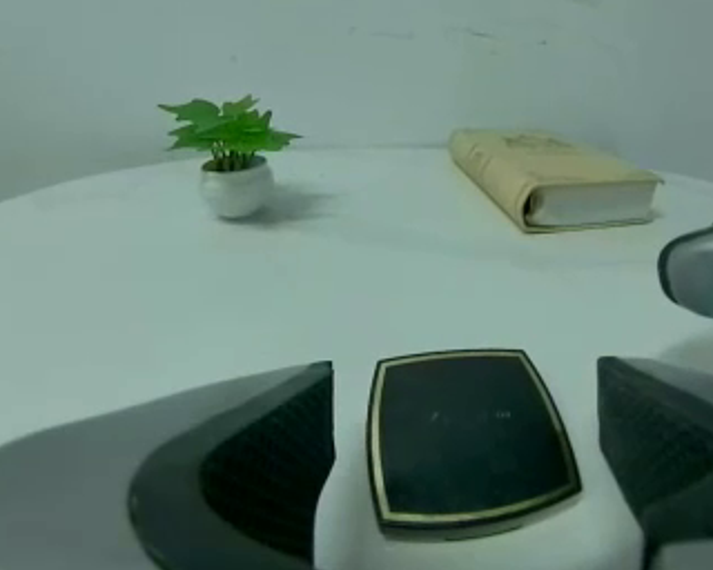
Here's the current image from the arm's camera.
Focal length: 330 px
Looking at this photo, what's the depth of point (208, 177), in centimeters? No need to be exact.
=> 27 cm.
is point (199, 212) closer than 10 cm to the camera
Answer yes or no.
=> No.
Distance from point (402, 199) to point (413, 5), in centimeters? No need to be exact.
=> 29 cm.
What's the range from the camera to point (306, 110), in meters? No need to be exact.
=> 0.45 m.
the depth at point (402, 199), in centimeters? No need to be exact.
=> 32 cm.
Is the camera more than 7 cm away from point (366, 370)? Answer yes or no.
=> Yes.
